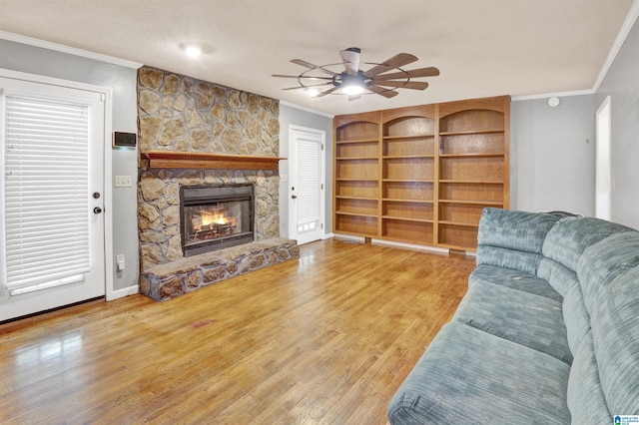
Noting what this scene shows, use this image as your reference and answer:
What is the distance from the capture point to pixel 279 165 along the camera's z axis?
5488mm

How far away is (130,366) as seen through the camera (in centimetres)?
228

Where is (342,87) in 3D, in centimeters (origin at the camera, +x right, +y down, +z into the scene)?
(21, -113, 312)

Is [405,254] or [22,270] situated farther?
[405,254]

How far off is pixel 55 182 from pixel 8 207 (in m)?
0.39

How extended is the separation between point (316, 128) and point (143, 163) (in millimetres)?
3316

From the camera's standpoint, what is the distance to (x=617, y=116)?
3.11 m

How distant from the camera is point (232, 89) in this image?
4621 millimetres

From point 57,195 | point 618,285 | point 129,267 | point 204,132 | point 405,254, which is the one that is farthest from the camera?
point 405,254

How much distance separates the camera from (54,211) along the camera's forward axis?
311cm

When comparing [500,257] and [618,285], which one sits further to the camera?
[500,257]

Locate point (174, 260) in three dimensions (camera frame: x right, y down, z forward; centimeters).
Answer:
(-171, 57, 405)

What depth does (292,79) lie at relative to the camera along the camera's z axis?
4.12 m

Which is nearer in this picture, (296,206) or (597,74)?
(597,74)

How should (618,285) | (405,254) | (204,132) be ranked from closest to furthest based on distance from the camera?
(618,285) → (204,132) → (405,254)

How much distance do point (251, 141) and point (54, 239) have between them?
265 cm

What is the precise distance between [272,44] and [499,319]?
276 cm

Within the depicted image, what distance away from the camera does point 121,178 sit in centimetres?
355

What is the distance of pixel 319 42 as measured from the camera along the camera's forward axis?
9.77ft

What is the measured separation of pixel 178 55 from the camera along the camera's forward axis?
3.31 m

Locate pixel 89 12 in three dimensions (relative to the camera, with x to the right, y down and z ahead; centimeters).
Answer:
(-165, -143, 247)

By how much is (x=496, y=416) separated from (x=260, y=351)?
1.70 metres

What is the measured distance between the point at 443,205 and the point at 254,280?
3469 millimetres
